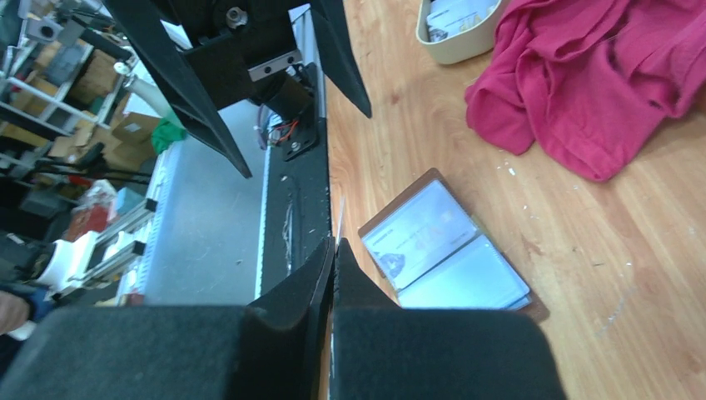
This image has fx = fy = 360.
The real-world distance between the spot at (425,226) and the spot at (71,270) is approximately 0.94 metres.
The spot at (425,226) sits 0.33 metres from the camera.
Checking the spot at (31,80) against the spot at (609,26), the farther from the camera turns out to be the spot at (31,80).
In this image, the depth of the spot at (541,287) is roughly 0.27 metres.
The photo places the spot at (224,28) at a depth of 0.24 metres.
The estimated depth of the spot at (71,270) from the camera is 0.87 metres.
The 3D distance between the spot at (31,80) and the spot at (609,26) comes to 4.78 metres.
Going straight from the spot at (541,287) to the spot at (224,28) covers 0.30 metres.
